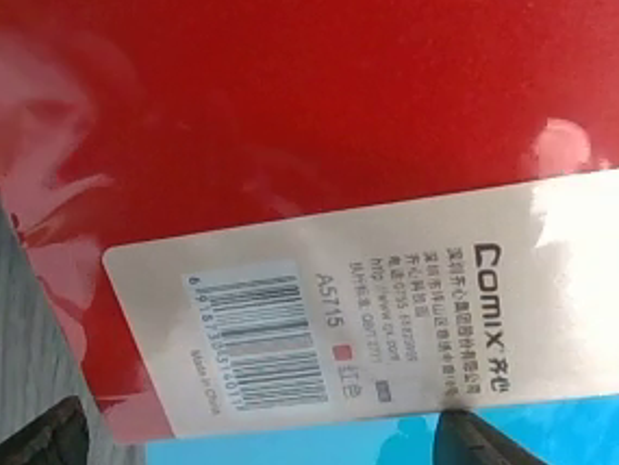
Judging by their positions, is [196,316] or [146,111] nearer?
[146,111]

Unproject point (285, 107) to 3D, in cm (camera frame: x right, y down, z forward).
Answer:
(-0.3, -1.6, 11.3)

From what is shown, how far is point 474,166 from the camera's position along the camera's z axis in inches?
4.58

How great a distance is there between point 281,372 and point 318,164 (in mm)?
40

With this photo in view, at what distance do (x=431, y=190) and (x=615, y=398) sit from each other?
0.079 meters

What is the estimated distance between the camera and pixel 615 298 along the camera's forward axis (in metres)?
0.127

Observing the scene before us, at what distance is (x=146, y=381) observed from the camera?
14.4 cm

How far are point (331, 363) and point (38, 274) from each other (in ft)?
0.160

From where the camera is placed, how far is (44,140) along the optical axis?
0.119 m

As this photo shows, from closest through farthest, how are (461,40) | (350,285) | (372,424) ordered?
(461,40)
(350,285)
(372,424)

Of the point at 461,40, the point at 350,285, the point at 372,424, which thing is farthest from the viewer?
the point at 372,424

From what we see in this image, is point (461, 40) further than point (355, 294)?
No

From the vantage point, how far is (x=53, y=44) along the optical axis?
11.0 cm

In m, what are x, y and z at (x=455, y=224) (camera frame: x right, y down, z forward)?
(0.020, -0.001, 0.122)

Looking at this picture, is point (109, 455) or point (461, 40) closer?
point (461, 40)

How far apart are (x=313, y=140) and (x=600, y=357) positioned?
0.190 ft

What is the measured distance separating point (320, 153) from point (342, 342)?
0.112 ft

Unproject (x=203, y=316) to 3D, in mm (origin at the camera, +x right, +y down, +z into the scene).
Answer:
(-17, 13, 135)

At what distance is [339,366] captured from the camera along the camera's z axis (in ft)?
0.454

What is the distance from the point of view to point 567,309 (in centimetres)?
12.9

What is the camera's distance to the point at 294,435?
180 millimetres

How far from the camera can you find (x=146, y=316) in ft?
0.445

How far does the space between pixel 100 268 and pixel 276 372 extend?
1.32 inches
